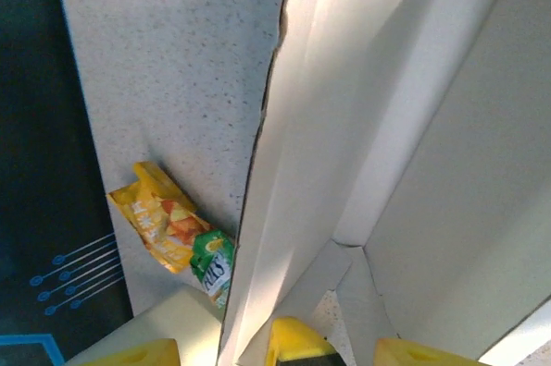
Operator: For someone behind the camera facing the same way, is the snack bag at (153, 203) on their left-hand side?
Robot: yes
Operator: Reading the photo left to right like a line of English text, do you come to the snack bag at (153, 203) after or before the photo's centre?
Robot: before
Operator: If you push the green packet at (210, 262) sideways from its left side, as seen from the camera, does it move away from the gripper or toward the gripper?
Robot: toward the gripper
